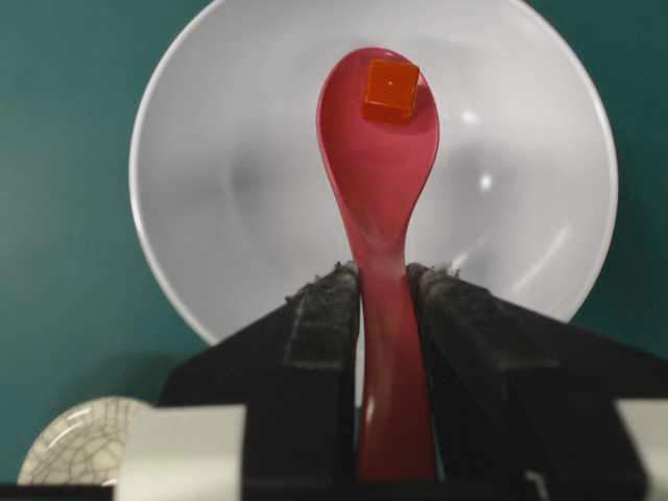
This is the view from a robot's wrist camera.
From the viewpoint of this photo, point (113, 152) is 28.5 cm away.
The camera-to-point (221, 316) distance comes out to 21.5 cm.
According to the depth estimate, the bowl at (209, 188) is 24.4 cm from the camera.
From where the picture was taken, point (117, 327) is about 26.6 cm away.
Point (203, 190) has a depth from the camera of 24.0 cm.
